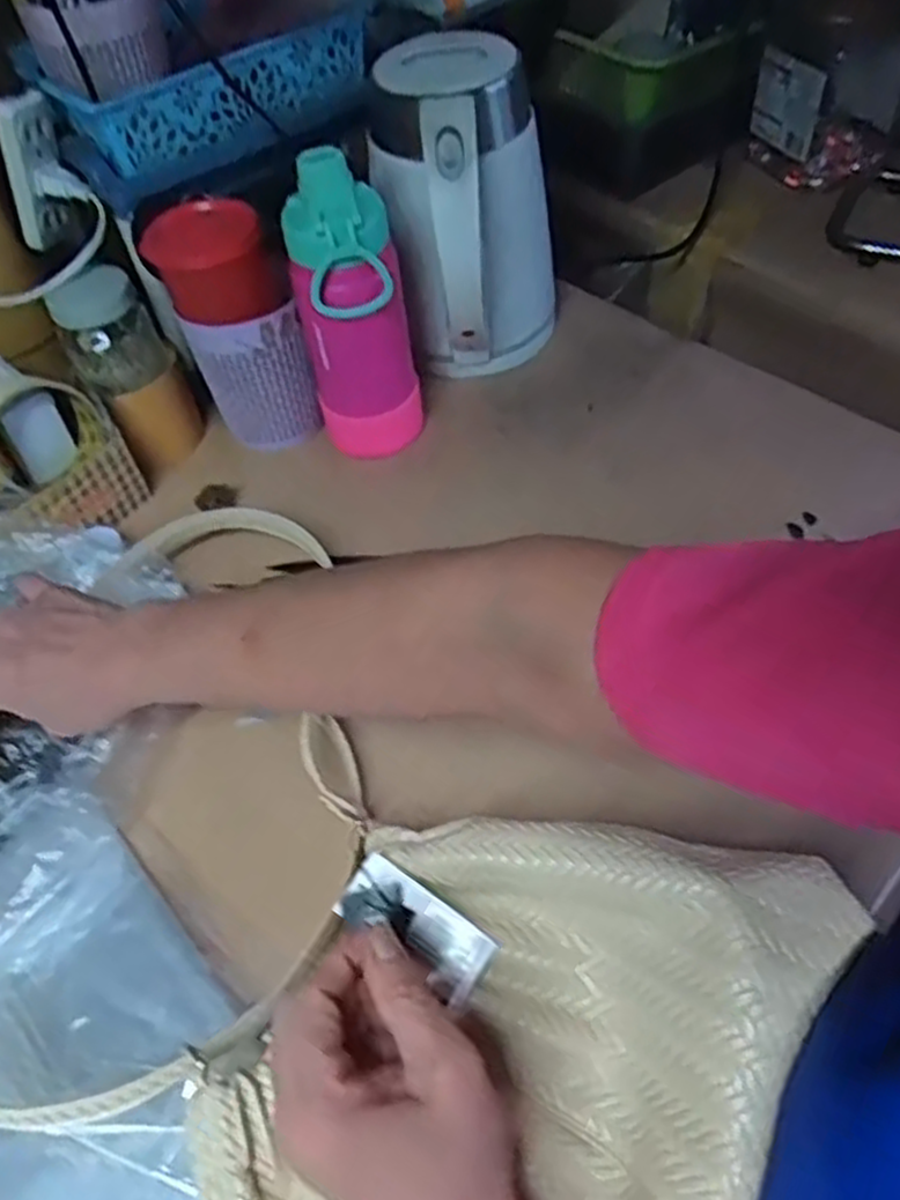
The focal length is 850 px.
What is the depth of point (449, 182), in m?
0.576
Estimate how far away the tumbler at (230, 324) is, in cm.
61.8
